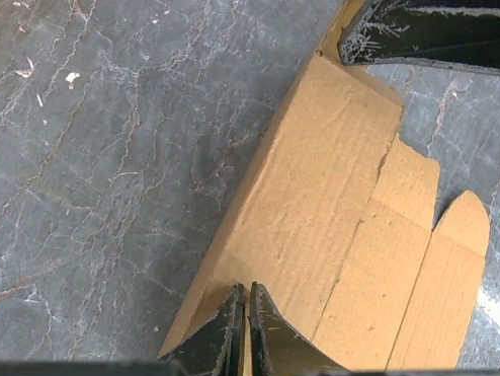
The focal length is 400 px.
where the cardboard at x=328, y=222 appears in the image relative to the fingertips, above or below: Above.
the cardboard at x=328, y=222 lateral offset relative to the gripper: 3.4 centimeters to the right.
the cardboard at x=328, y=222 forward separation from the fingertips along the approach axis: 3.3 centimeters.
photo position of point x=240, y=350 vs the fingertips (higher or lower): Lower.
